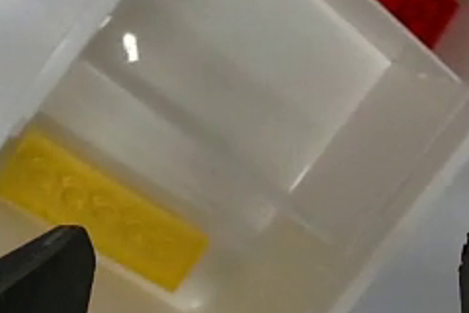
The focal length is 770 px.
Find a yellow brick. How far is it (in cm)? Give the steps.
Location: (47, 182)
Edges: (10, 159), (191, 268)
Apparent size = sqrt((191 - 10)^2 + (268 - 159)^2) = 211 px
Real size: about 9.5 cm
Depth = focal length * real size / apparent size = 770 * 9.5 / 211 = 34.7 cm
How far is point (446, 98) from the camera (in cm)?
32.1
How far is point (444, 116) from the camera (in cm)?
31.5
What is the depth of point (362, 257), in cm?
30.1
